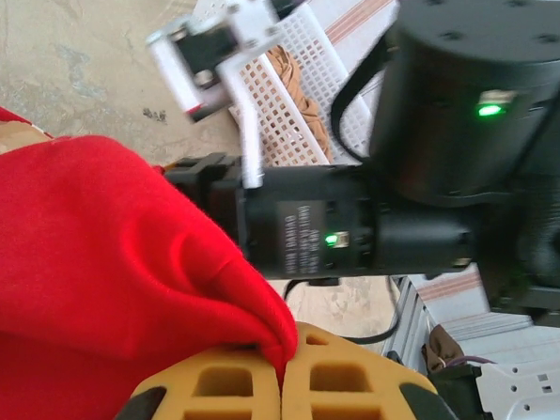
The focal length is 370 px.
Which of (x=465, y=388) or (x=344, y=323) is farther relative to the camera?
(x=344, y=323)

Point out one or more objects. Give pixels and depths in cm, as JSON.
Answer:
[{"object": "red cloth", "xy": [93, 266], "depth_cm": 8.2}]

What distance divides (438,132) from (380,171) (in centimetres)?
3.3

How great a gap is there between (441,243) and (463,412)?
0.338m

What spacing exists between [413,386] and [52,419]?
3.85 inches

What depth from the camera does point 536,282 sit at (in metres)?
0.146

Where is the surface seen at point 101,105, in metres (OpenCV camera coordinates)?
(-0.171, -0.100, 0.347)

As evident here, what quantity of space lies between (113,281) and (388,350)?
566mm

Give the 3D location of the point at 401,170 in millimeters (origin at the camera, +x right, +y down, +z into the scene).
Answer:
(46, -15, 138)

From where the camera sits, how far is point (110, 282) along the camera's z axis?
0.081 meters

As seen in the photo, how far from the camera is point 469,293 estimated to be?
0.708m

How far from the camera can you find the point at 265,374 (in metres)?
0.068

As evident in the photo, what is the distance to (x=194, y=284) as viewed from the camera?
0.079m

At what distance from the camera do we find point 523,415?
363mm

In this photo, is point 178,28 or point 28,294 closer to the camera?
point 28,294

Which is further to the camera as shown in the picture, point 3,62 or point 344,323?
point 344,323

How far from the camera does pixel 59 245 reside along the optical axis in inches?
3.34

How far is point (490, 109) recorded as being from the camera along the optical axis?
10.8cm
